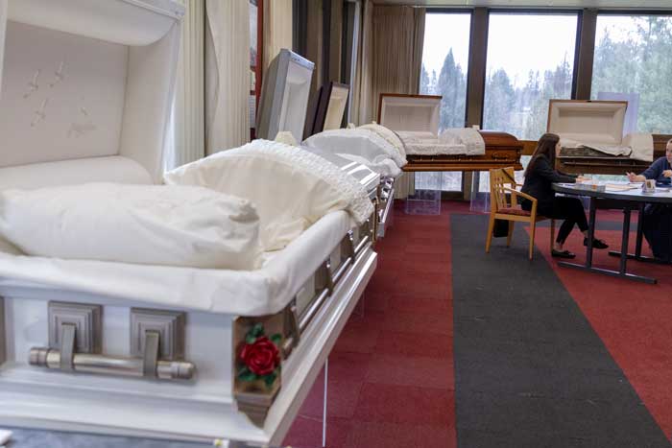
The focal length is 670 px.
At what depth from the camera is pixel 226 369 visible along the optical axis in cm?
116

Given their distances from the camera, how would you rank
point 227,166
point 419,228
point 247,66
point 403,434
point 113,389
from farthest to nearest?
1. point 419,228
2. point 247,66
3. point 403,434
4. point 227,166
5. point 113,389

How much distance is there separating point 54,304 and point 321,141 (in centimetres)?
387

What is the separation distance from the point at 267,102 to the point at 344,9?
568cm

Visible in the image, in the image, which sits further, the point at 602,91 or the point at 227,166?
the point at 602,91

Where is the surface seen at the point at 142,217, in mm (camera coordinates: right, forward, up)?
(-344, 1190, 12)

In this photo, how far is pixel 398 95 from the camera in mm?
8953

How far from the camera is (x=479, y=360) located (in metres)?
3.63

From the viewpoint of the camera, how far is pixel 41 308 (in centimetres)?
121

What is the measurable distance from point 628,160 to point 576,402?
6.13m

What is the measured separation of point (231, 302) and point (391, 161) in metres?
3.88

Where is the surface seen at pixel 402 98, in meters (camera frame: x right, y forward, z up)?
(0.90, 9.02, 1.69)

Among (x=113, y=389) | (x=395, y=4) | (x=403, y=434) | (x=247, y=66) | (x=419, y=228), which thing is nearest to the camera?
(x=113, y=389)

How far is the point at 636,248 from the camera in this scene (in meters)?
6.32

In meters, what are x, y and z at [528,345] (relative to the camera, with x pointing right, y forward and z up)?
(1.12, 3.89, -0.71)

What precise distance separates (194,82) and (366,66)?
6012 millimetres

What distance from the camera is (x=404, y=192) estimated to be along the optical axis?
32.9ft

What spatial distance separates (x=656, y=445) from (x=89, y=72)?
2.52 metres

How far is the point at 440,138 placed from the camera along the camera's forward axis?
8547 mm

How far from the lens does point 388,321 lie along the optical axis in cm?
431

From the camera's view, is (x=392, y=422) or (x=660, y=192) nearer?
(x=392, y=422)

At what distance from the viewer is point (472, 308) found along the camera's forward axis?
467cm

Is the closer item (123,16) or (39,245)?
(39,245)
